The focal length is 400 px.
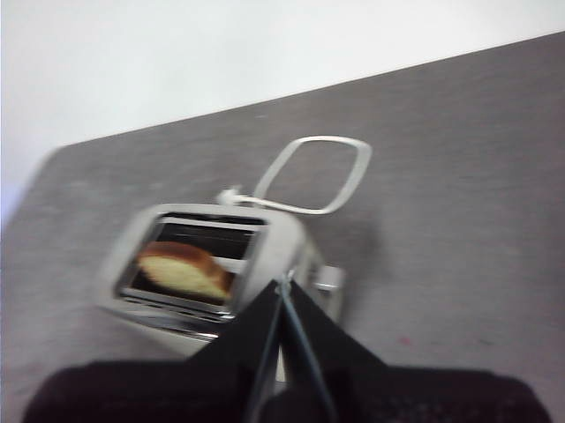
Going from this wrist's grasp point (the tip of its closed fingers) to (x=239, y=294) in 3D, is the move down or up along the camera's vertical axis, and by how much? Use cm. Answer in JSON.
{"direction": "down", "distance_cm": 5.8}

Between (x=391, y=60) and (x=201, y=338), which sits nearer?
(x=201, y=338)

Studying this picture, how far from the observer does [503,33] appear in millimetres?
686

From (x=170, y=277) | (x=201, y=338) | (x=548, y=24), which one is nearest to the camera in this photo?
(x=201, y=338)

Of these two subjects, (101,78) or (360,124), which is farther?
(101,78)

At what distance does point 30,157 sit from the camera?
1060mm

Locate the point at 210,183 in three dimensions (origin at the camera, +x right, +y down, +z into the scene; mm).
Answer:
(-153, -52, 772)

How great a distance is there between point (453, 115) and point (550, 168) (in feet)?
0.574

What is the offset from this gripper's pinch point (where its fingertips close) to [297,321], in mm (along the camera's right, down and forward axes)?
(2, 2, -35)

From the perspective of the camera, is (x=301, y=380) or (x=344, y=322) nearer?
(x=301, y=380)

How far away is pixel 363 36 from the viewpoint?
2.353ft

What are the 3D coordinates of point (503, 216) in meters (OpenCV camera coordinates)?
(0.288, 0.008, 0.539)

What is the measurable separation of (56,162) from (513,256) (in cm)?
103.4

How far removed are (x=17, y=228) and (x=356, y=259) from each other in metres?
0.796

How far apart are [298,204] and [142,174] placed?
1.294 feet

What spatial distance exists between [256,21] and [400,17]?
0.251 m

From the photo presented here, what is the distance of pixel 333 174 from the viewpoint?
683mm

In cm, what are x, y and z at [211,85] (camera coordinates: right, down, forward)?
(-16.6, -26.8, 85.0)

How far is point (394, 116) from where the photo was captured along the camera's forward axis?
709mm

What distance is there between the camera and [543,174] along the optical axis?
0.554 m

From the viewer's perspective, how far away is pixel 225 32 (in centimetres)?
74.2

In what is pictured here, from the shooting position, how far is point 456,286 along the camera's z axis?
0.507 metres

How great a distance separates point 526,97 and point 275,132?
1.424 ft

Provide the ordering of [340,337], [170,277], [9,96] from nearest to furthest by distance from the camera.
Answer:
[340,337] → [170,277] → [9,96]

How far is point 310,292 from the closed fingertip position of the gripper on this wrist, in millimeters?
302

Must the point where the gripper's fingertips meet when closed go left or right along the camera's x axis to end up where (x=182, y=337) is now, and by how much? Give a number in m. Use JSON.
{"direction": "left", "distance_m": 0.106}

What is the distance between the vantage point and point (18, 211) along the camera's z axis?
955mm
